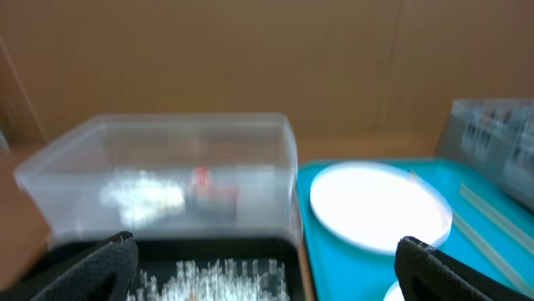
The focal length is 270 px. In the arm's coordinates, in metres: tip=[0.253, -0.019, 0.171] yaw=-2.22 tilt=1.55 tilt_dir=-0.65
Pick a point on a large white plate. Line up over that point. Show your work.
Large white plate: at (377, 206)
Where the gripper would land: below the image
Offset right in the image ≈ 0.162 m
Offset up in the image ≈ 0.243 m
Image right, in the arm's axes = (cos(yaw), sin(yaw)) = (cos(-2.22), sin(-2.22)) = (-0.605, -0.797)
Image up, in the arm's axes = (-sin(yaw), cos(yaw)) = (0.797, -0.605)
Move = offset right × image right + offset up × image up = 0.162 × (-0.605, -0.797) + 0.243 × (0.797, -0.605) = (0.096, -0.276) m
Target = tip + move = (0.253, -0.019) + (0.096, -0.276) = (0.349, -0.295) m
Length of the move = √(0.096² + (-0.276)²) = 0.292 m
Lined up before moving (within 0.02 m)? 0.292 ≥ 0.02, so no
